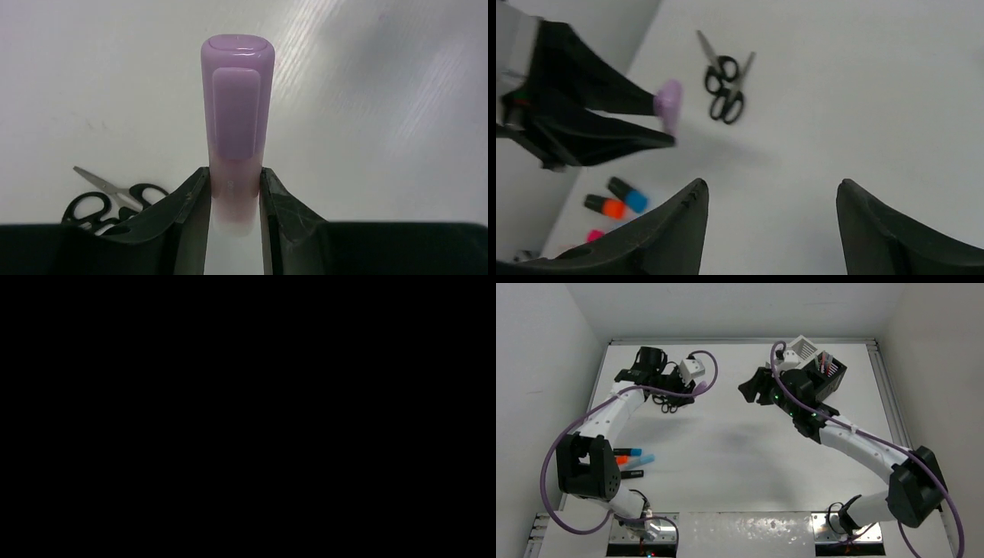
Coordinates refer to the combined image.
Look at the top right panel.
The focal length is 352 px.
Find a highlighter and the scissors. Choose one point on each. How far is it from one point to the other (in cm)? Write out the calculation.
Highlighter: at (670, 104), depth ≈ 25.1 cm
Scissors: at (724, 85), depth ≈ 53.2 cm
Gap in the image plane ≈ 5.2 cm
Depth gap = 53.2 - 25.1 = 28.1 cm
Distance = √(gap in the image plane² + depth gap²) = √(5.2² + 28.1²) = 28.6 cm
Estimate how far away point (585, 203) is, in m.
0.580
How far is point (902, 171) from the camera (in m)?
0.355
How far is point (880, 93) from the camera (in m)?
0.398
